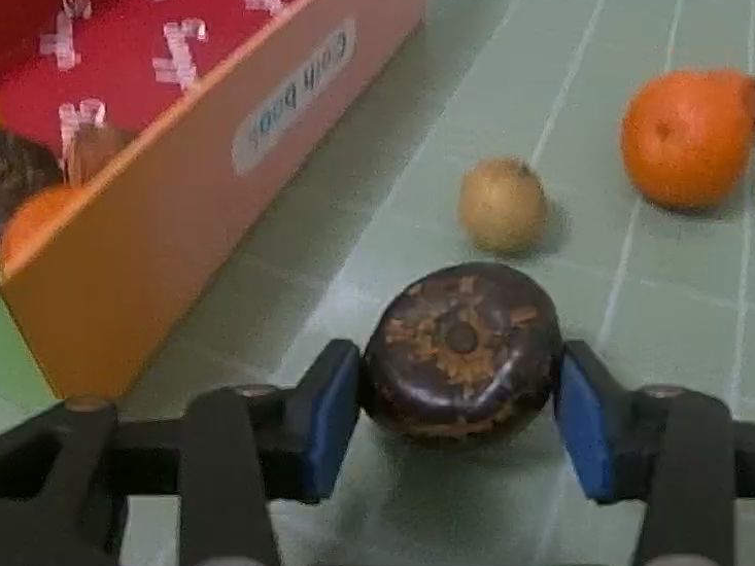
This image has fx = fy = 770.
From the camera's point of view, does the dark fruit near x=462, y=357 need to move closer or farther to get to the orange fruit near x=685, y=130?
=> farther
Measured against the orange fruit near x=685, y=130, does the dark fruit near x=462, y=357 sit left or right in the frame?
=> left
Please state whether the dark fruit near x=462, y=357 is down or up from the orange fruit near x=685, y=130 in the image frame.
=> down
Would a 80 mm gap between the fingers be too small for the orange fruit near x=685, y=130?
=> nope
